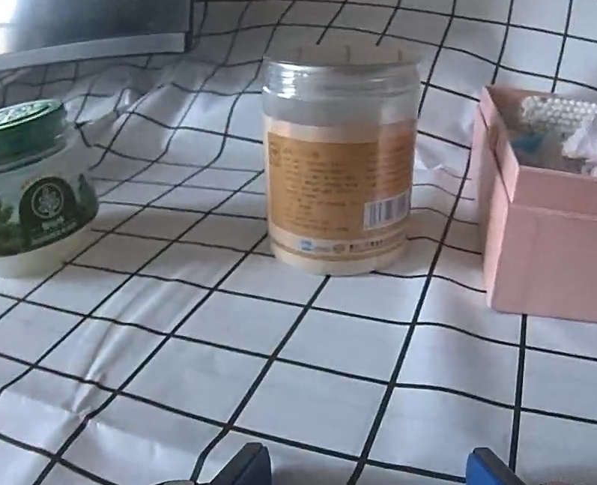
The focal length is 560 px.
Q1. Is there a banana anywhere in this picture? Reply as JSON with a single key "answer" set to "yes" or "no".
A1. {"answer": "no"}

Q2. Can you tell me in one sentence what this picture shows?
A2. Two gripper tips reach in over a white cloth with a black grid pattern, on which stand a jar with a green lid, a clear-topped container with an orange-brown label and an open pink box.

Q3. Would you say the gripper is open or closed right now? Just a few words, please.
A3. It is open

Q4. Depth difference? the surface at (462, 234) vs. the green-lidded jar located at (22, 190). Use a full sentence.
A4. Measured from the camera, the surface at (462, 234) sits behind the green-lidded jar located at (22, 190) by 4.3 cm.

